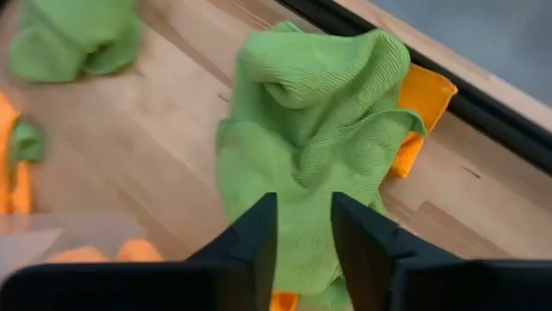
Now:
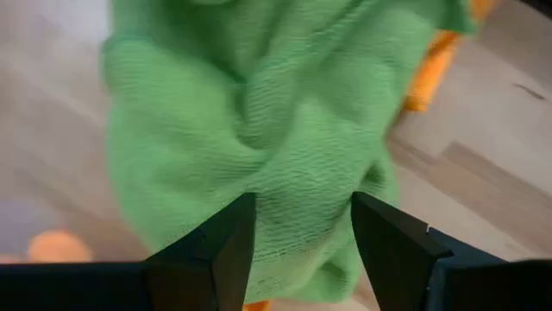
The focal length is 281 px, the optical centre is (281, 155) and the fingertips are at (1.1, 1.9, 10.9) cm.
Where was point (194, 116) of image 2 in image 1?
[273, 164]
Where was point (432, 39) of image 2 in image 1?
[407, 136]
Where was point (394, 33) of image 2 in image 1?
[385, 131]
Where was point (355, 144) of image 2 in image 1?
[362, 187]
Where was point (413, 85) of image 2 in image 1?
[398, 161]
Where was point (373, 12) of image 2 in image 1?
[374, 120]
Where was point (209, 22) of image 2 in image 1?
[285, 117]
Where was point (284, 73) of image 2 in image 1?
[325, 145]
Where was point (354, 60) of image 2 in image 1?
[363, 143]
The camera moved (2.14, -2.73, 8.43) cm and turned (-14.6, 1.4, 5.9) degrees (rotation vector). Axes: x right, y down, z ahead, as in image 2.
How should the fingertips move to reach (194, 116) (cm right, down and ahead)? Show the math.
In image 1: (273, 164)
Lens distortion: small
With the camera's turn undone = (273, 164) rotated by (14.6, -1.4, -5.9) degrees = (263, 93)
Parallax in x = 263 - 194 = 69 px
Pixels from centre = 263 - 281 = -18 px
Depth = (focal length · move right - pixels from centre · move ahead) / parallax = (281 · 2.14 - (-18) · 8.43) / 69 = (601.34 - (-151.74)) / 69 = 753.08 / 69 = 10.9 cm
Right of the camera = (x - centre x) · depth / focal length = (194 - 281) · 10.9 / 281 = -3.4 cm
Down from the camera = (y - centre y) · depth / focal length = (116 - 155) · 10.9 / 281 = -1.5 cm
From the fingertips = (right, down, depth) - fingertips = (-3.4, -1.5, 10.9) - (1.1, 1.9, 10.9) = (-4.5, -3.4, 0.0) cm
If I closed now, would that point be between the fingertips? no
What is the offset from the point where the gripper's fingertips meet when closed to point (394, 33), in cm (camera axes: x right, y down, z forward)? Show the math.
In image 1: (385, 131)
Lens distortion: small
With the camera's turn undone = (385, 131) rotated by (14.6, -1.4, -5.9) degrees = (376, 45)
Parallax in x = 376 - 394 = -18 px
Pixels from centre = 376 - 281 = 95 px
Depth = (focal length · move right - pixels from centre · move ahead) / parallax = (281 · 2.14 - 95 · 8.43) / (-18) = (601.34 - 800.85) / (-18) = -199.51 / (-18) = 11.1 cm
Right of the camera = (x - centre x) · depth / focal length = (394 - 281) · 11.1 / 281 = 4.5 cm
Down from the camera = (y - centre y) · depth / focal length = (33 - 155) · 11.1 / 281 = -4.8 cm
From the fingertips = (right, down, depth) - fingertips = (4.5, -4.8, 11.1) - (1.1, 1.9, 10.9) = (3.4, -6.7, 0.2) cm
If I closed now, would that point be between the fingertips? no
